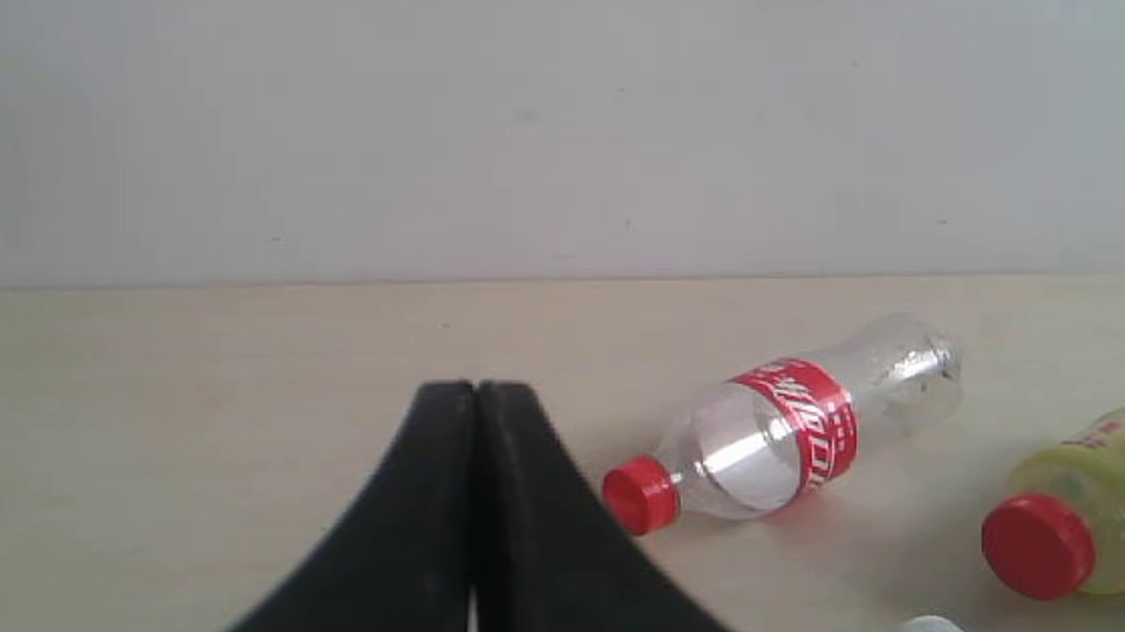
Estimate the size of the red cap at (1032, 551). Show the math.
Actual span ≈ 4.3 cm
Edge pixels: (1003, 581), (1073, 511)
Span in the image = √((1073 − 1003)² + (581 − 511)²) = 99 px
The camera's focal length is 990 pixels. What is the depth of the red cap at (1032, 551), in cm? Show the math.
Depth = focal length × actual span ÷ span in the image = 990 × 4.3 ÷ 99 = 43.0 cm
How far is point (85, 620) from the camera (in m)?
0.398
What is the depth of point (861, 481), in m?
0.508
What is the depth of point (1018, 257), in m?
0.752
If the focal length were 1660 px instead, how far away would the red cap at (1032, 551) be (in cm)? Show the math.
Depth = focal length × actual span ÷ span in the image = 1660 × 4.3 ÷ 99 = 72.1 cm
